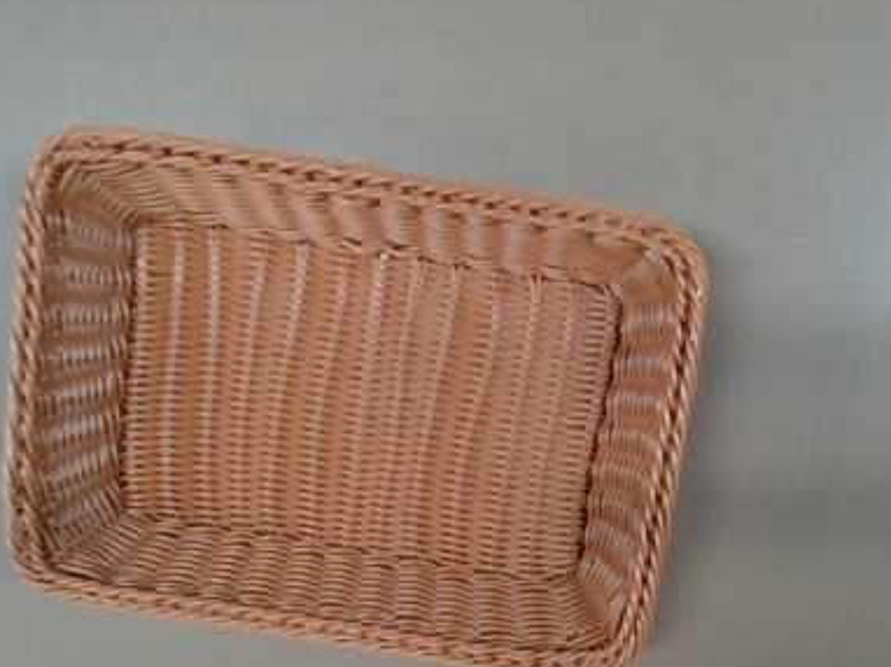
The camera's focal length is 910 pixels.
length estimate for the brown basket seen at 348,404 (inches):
13.6
